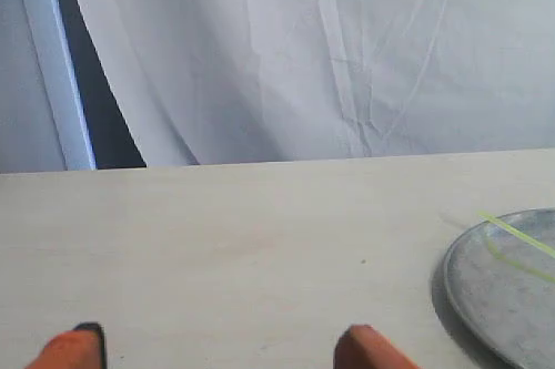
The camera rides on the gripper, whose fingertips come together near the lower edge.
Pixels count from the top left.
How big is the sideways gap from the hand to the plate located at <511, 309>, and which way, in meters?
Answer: 0.206 m to the right, roughly.
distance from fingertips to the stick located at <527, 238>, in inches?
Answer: Around 16.8 in, I'd say.
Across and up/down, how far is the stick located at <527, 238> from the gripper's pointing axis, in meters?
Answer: Shift 0.256 m to the right and 0.108 m down.
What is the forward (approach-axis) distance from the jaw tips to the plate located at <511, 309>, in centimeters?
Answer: Approximately 24.6 cm.
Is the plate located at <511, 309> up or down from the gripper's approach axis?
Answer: In the gripper frame, pointing straight at the plate located at <511, 309> requires the gripper to move down.
